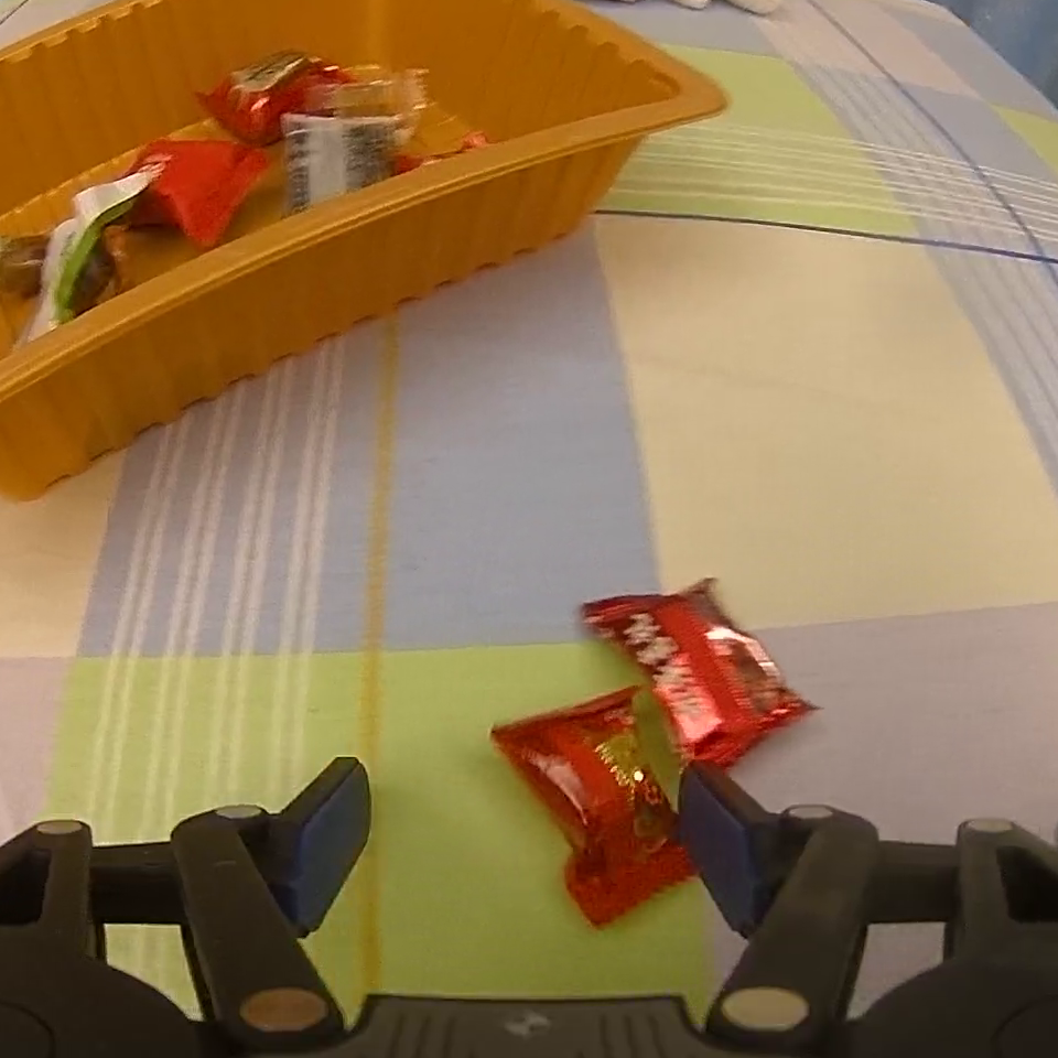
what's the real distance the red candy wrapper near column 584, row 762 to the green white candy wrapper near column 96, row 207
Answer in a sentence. The distance is about 23.2 cm.
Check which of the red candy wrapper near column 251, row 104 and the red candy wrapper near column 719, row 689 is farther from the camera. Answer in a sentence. The red candy wrapper near column 251, row 104 is deeper.
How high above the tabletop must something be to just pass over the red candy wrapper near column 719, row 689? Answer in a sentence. It reaches 1.6 cm.
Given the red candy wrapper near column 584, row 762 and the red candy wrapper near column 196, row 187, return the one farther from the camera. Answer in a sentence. That would be the red candy wrapper near column 196, row 187.
